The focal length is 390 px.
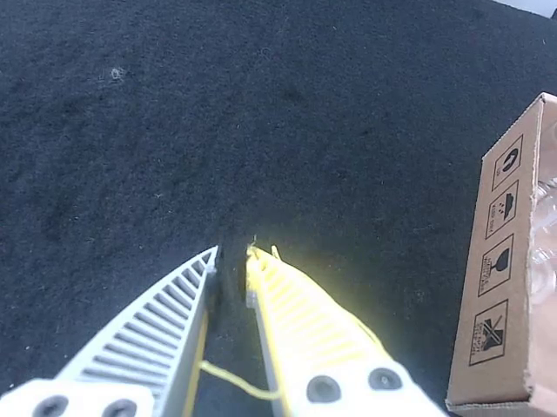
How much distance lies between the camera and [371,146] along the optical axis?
0.28 meters

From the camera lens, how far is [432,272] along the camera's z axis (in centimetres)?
21.5

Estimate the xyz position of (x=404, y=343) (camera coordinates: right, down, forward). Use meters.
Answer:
(0.062, 0.065, 0.193)

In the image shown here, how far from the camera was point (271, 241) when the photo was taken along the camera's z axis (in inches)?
8.93

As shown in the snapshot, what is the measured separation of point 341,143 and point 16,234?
21.2 centimetres

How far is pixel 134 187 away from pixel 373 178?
6.13 inches

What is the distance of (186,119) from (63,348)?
0.18 metres

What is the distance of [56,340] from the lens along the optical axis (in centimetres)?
19.2

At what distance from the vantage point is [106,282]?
21.2 cm

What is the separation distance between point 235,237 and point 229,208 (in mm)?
22

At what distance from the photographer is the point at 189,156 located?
10.68 inches

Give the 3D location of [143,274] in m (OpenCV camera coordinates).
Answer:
(-0.073, 0.034, 0.213)

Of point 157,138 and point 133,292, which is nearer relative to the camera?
point 133,292

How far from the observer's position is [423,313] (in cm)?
20.0

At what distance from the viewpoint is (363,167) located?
264mm

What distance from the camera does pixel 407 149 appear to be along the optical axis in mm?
276

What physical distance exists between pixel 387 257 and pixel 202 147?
147 mm

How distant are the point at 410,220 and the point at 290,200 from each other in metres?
0.07

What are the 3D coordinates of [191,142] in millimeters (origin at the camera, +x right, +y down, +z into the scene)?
(-62, -50, 281)

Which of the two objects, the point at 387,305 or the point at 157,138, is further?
the point at 157,138
